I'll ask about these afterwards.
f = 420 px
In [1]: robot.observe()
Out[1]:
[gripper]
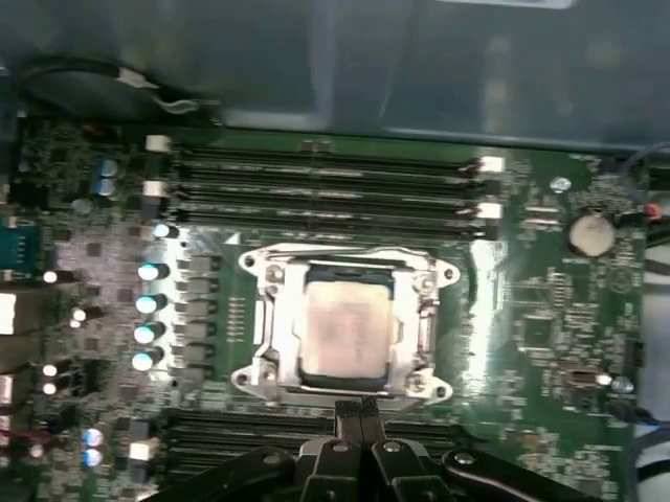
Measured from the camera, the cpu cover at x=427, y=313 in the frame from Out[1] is 8 inches away.
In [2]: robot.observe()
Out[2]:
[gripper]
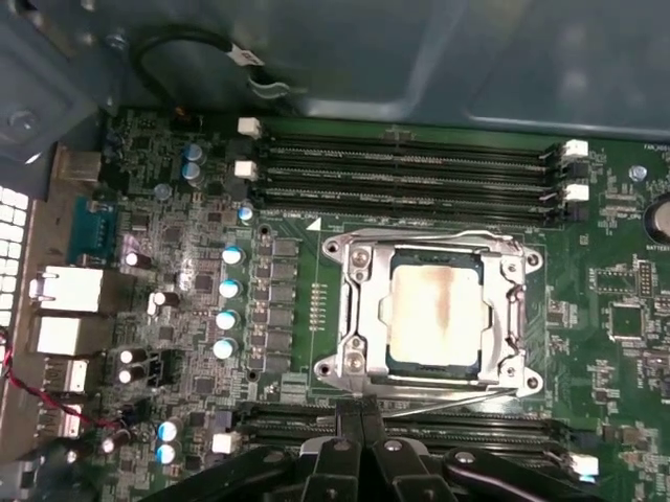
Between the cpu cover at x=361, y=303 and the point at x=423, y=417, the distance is 2 inches.
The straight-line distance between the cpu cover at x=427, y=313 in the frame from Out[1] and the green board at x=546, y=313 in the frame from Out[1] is 2 inches.
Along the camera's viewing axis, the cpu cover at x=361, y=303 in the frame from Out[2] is 7 inches out.
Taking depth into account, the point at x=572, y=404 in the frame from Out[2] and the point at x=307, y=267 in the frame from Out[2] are 5 inches apart.
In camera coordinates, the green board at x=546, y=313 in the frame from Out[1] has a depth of 8 inches.
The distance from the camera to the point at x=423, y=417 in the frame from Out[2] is 7 inches.
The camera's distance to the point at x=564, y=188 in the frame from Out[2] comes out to 7 inches.
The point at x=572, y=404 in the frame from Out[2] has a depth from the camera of 7 inches.
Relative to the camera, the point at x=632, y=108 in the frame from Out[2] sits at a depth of 7 inches.
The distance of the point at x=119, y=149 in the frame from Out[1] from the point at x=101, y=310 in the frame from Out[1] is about 3 inches.
